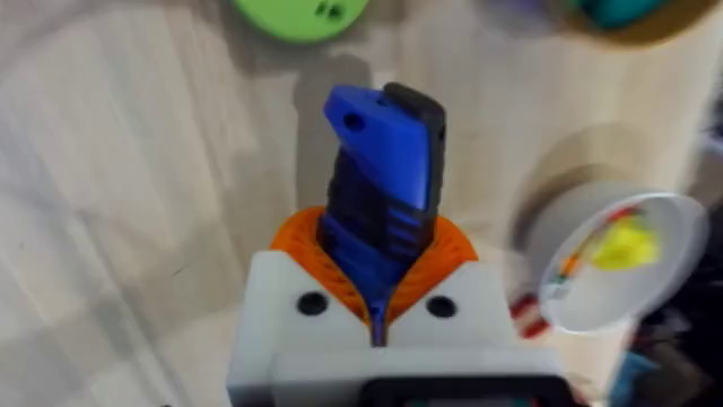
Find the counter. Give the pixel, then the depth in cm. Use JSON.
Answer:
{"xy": [113, 170], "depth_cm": 26.9}

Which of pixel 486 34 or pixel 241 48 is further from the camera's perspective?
pixel 486 34

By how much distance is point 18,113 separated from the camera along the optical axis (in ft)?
0.785

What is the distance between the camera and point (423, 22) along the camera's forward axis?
0.280 meters

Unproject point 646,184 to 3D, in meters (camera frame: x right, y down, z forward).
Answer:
(0.284, -0.012, 0.419)

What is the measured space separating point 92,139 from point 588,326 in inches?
16.77

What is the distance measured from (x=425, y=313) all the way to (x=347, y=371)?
37mm

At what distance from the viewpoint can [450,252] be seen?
0.167 m

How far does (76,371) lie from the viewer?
0.340 meters

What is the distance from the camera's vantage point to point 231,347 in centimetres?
37.2

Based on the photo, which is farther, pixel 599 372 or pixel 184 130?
pixel 599 372

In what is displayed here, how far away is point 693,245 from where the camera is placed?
0.362 m

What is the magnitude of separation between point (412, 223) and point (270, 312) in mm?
64

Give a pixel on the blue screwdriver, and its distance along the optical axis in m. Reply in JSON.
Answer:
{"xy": [382, 170], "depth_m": 0.157}

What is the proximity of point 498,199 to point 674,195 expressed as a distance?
13.1cm

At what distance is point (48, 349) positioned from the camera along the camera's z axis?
323 mm

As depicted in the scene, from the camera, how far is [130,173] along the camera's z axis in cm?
27.3

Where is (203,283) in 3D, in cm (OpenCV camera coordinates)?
(-13.0, 6.9, 33.0)

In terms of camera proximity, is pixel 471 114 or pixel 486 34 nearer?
pixel 486 34
